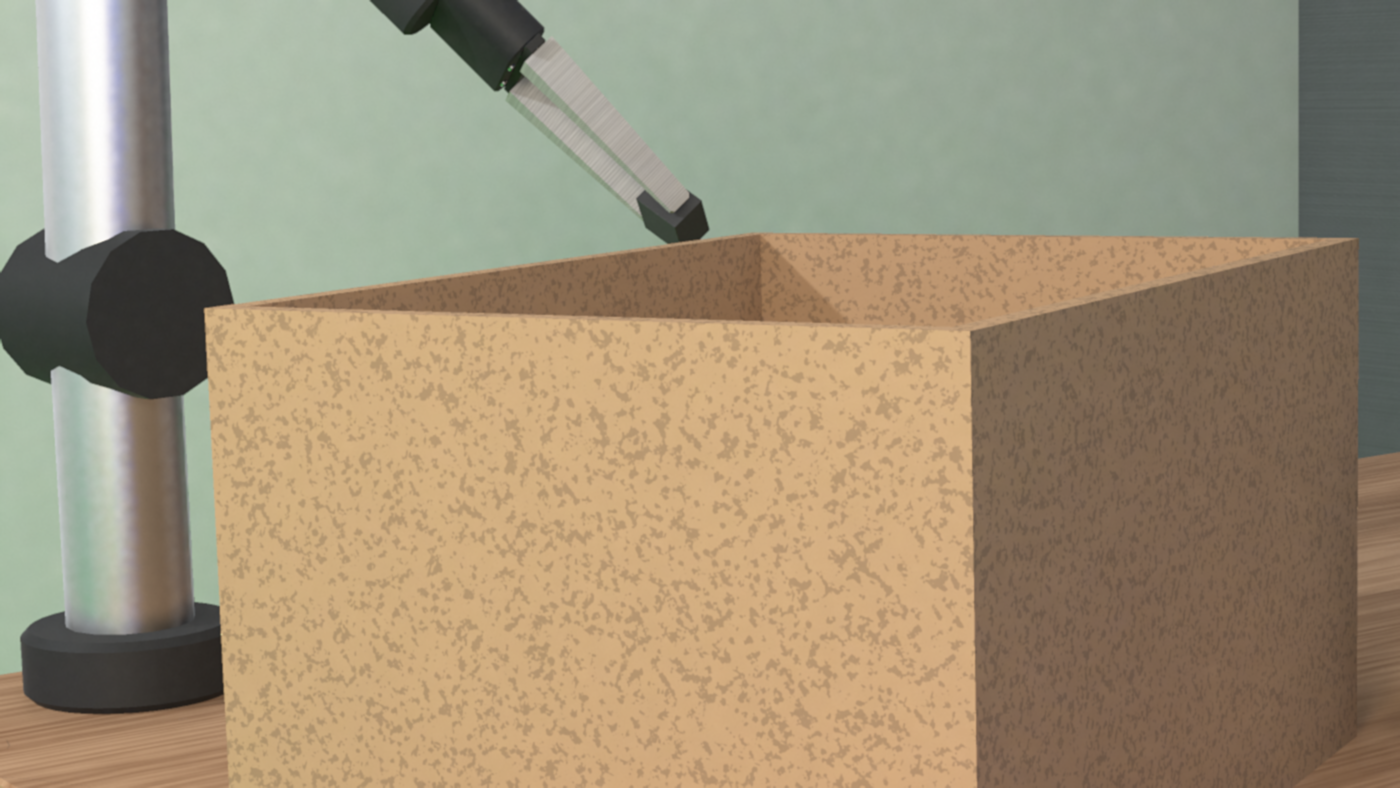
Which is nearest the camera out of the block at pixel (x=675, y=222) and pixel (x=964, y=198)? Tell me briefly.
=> The block at pixel (x=675, y=222) is closest.
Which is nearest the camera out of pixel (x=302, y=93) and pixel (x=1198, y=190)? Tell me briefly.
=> Pixel (x=302, y=93) is closest.
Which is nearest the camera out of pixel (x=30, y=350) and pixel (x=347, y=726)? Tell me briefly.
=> Pixel (x=347, y=726) is closest.
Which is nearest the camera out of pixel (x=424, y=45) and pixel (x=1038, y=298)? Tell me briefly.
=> Pixel (x=1038, y=298) is closest.
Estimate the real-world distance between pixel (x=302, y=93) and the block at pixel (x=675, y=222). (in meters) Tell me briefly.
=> Looks like 2.39 m.
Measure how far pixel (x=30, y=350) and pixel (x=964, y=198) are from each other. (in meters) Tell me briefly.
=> approx 3.31 m
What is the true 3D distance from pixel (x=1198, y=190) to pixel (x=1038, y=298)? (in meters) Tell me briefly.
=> About 3.66 m apart.
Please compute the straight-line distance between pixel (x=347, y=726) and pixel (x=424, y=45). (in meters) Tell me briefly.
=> I'd say 3.06 m.
